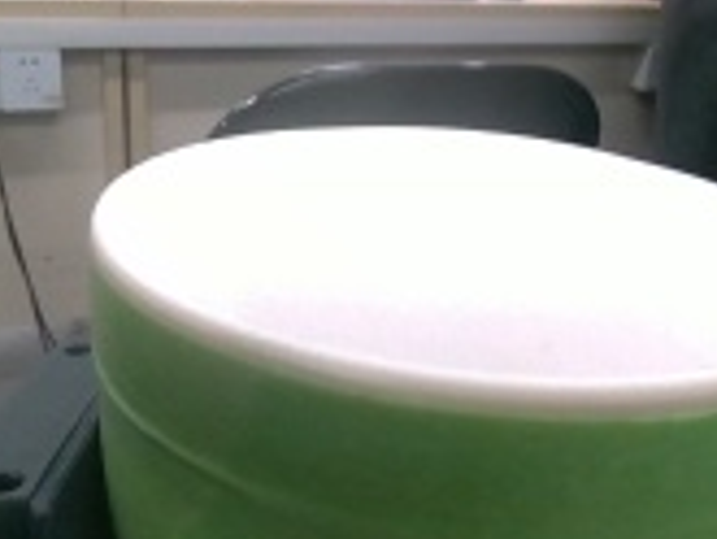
Under 0.3 ft from the camera, the green-lidded jar near (480, 458)? -> Yes.
How far is pixel (680, 163) from me, looking through this camera? Roughly is fine. Tell me briefly. -> Looking through the camera, pixel (680, 163) is about 5 ft away.
How far is the green-lidded jar near (480, 458) away from pixel (562, 128)? Roughly is fine. Tell me briefly. -> As the crow flies, the green-lidded jar near (480, 458) to pixel (562, 128) is 3 ft.
Which one is closer to the lens, pixel (567, 19) or pixel (49, 10), in this image? Tell me briefly. -> For pixel (567, 19) versus pixel (49, 10), closer to the camera is pixel (49, 10).
Could you check which is nearer to the camera, pixel (15, 15) or pixel (562, 128)? Tell me briefly. -> For pixel (15, 15) versus pixel (562, 128), closer to the camera is pixel (562, 128).
